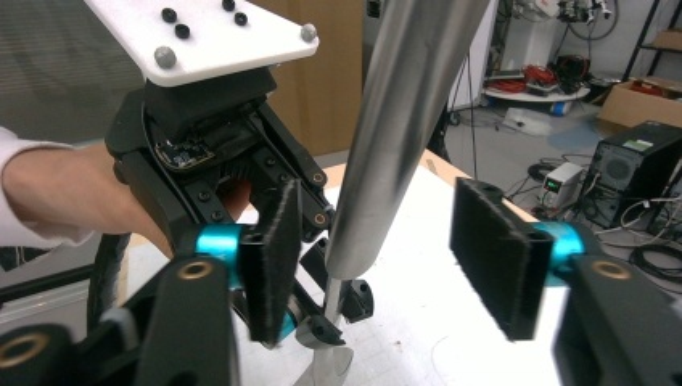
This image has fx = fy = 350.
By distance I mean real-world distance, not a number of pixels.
As the crow flies, the point at x=351, y=52 to the point at x=462, y=150 is ninety centimetres.
From where the picture was taken, the point at x=314, y=69 is about one hundred eighty-four centimetres away.
Weighing the point at x=306, y=362 against the point at x=26, y=301 for camera distance, the nearer is the point at x=306, y=362.
The point at x=314, y=69 and the point at x=306, y=362 sit about one hundred seventy-one centimetres from each other.
The point at x=354, y=110 has a depth from the camera of two hundred five centimetres.
The estimated depth of the point at x=324, y=18 from the camera is one hundred seventy-three centimetres.
